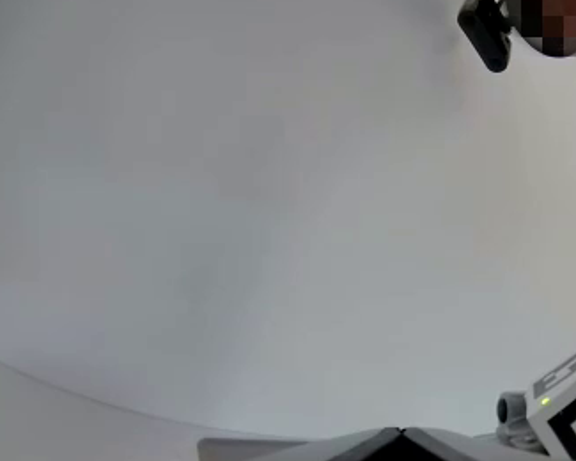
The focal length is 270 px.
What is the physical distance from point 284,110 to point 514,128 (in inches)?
17.00

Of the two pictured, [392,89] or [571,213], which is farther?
[571,213]

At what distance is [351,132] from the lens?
327 mm

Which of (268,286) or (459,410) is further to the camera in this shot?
(459,410)

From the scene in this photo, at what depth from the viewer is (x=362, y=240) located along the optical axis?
0.341 meters

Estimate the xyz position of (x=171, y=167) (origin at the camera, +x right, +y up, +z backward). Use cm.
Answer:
(-12.1, 6.5, -29.2)

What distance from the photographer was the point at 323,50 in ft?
1.024

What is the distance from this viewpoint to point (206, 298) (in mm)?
309

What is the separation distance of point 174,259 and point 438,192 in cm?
35.8

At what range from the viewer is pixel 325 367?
1.131 feet

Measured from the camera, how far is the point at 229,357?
1.042 ft

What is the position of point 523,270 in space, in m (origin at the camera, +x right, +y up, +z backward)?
(0.503, -0.068, -0.425)

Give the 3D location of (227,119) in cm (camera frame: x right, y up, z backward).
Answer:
(-6.7, 11.7, -30.0)

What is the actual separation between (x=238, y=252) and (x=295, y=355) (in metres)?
0.152

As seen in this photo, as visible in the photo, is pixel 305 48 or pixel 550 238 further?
pixel 550 238

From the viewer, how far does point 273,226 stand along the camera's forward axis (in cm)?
31.9

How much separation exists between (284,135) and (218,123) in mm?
71

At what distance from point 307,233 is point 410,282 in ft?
0.571

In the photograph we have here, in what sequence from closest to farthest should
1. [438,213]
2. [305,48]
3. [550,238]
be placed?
[305,48]
[438,213]
[550,238]

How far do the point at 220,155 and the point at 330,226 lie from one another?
0.480ft

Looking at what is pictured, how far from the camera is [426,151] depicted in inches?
13.78

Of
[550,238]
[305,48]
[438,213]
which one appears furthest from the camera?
[550,238]

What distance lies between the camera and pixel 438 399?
39.4 centimetres
